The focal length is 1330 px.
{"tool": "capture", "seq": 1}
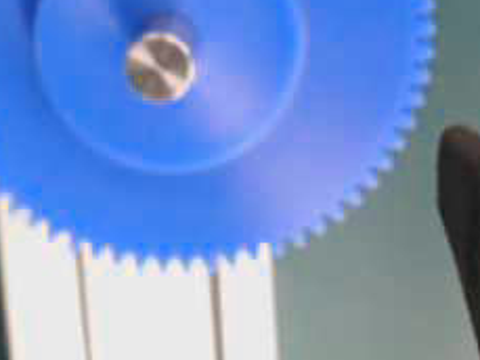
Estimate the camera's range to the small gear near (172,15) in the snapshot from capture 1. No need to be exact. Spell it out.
Twenty-five centimetres

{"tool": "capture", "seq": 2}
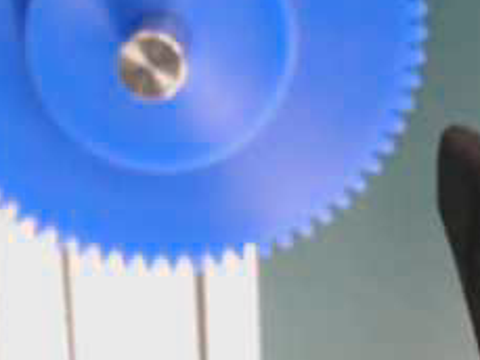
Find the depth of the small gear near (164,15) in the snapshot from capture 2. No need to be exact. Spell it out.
Twenty-five centimetres

